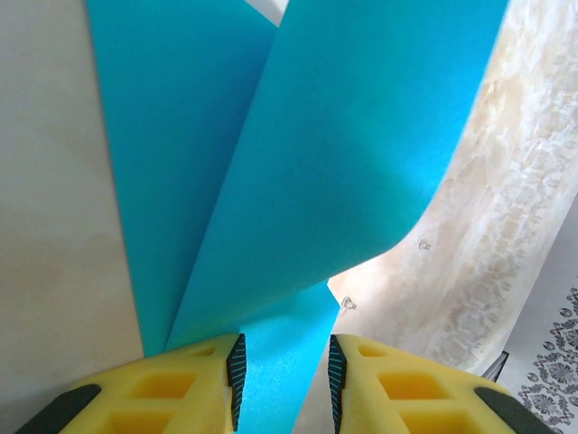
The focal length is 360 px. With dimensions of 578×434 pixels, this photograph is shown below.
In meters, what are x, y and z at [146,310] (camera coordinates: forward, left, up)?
(0.071, 0.027, -0.018)

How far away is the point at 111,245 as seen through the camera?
0.202ft

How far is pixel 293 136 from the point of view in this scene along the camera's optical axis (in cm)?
6.1

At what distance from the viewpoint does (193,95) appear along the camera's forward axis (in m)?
0.062

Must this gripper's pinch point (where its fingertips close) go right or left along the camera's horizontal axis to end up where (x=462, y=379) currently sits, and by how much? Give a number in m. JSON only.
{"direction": "right", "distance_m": 0.033}

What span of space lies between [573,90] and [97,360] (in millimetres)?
323

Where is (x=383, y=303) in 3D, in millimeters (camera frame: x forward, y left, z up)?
(152, -43, -36)

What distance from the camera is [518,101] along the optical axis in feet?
0.584

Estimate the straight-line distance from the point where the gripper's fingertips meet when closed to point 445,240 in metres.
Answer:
0.118

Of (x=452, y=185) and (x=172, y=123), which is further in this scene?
(x=452, y=185)

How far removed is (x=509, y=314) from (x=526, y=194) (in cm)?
23.6

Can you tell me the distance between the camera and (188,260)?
0.242 ft

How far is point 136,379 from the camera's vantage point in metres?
0.068

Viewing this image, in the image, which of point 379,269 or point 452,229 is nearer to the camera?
point 379,269

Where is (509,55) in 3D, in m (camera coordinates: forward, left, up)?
(0.149, -0.096, 0.070)

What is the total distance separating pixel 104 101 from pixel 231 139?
2.4cm

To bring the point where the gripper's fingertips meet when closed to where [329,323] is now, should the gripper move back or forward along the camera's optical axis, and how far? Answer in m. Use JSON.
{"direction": "forward", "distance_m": 0.022}

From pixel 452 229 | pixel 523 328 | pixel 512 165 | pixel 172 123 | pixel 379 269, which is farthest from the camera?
pixel 523 328

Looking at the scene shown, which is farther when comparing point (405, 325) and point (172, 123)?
point (405, 325)

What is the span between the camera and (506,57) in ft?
0.484

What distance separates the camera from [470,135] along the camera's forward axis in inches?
5.93

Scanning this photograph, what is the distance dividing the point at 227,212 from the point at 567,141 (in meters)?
0.346

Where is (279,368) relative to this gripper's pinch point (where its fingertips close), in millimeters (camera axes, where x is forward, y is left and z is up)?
(11, 2, -9)

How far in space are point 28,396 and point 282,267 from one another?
5.0 cm

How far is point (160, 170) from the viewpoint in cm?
6.2

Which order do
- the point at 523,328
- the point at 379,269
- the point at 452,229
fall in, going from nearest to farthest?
the point at 379,269
the point at 452,229
the point at 523,328

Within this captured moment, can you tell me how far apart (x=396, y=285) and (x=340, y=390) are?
0.263 feet
